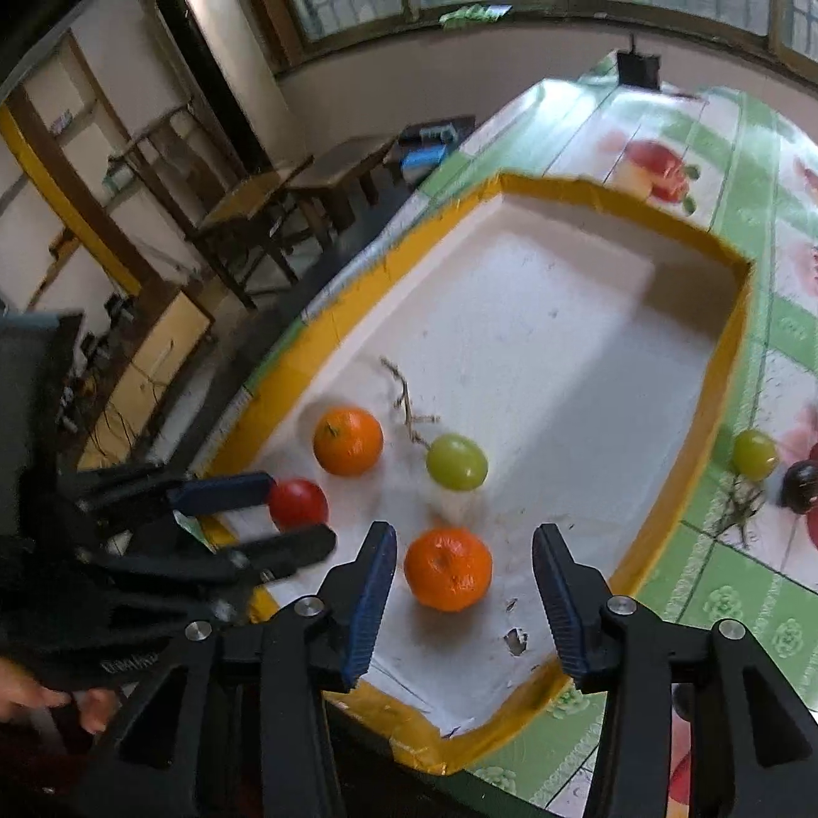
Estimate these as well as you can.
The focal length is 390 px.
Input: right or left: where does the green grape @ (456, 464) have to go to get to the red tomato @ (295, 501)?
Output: left
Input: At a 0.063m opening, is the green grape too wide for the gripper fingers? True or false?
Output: false
